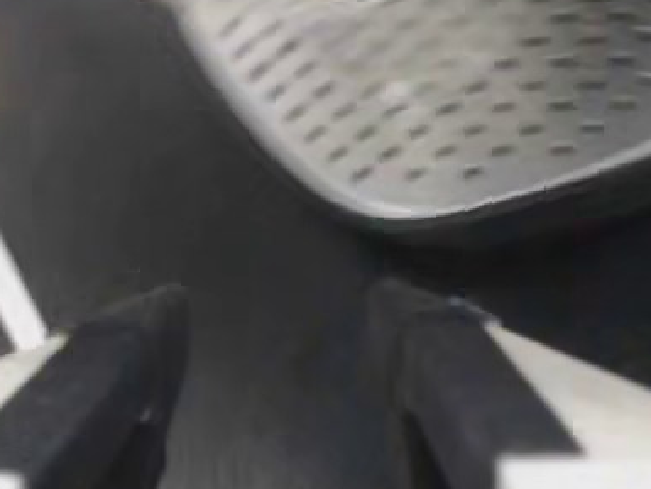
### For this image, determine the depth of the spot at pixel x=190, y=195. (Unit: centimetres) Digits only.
32.7

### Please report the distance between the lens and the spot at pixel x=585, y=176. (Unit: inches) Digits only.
10.1

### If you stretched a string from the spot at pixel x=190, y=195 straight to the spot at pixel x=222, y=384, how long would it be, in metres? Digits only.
0.062

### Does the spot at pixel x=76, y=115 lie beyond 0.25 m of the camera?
yep

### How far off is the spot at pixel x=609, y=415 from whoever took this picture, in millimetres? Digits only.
77

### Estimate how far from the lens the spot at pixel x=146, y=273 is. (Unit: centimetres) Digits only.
32.3

